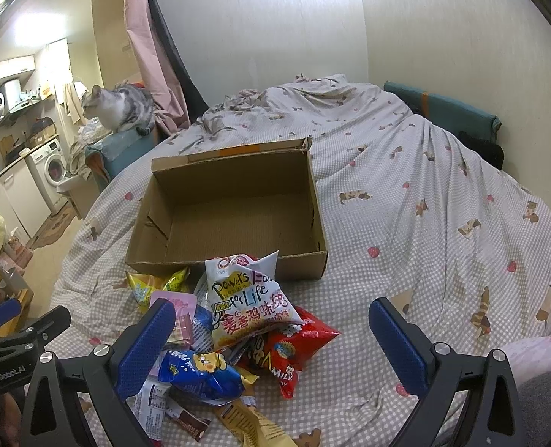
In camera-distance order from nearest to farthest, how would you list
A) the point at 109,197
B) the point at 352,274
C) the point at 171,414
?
1. the point at 171,414
2. the point at 352,274
3. the point at 109,197

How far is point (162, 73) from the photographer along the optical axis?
36.53 inches

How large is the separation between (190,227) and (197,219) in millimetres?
23

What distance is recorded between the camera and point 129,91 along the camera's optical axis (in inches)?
23.11

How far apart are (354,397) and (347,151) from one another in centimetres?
61.8

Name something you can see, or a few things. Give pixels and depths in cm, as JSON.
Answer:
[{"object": "blue bag", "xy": [198, 372], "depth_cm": 17.9}, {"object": "white chips bag", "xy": [247, 299], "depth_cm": 22.2}, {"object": "teal cushion", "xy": [445, 106], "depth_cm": 82.9}, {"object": "checked sheet", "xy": [414, 224], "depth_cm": 36.5}, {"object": "red bag", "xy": [292, 345], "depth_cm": 20.6}]

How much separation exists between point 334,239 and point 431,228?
0.616 feet

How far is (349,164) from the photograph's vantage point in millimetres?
563

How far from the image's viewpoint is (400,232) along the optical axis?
37.7cm

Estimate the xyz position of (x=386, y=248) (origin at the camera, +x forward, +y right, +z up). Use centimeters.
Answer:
(35.7, 18.5, -4.0)

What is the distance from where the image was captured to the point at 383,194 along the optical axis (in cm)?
46.7

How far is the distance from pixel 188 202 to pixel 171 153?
0.38 meters

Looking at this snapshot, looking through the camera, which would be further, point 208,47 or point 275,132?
point 208,47

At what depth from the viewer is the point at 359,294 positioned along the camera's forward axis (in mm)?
298

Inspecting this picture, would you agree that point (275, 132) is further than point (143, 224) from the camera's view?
Yes

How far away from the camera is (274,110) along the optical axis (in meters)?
1.10

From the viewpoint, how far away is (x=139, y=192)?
557 mm

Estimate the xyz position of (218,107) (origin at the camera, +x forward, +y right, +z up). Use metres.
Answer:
(1.287, -0.348, 0.714)
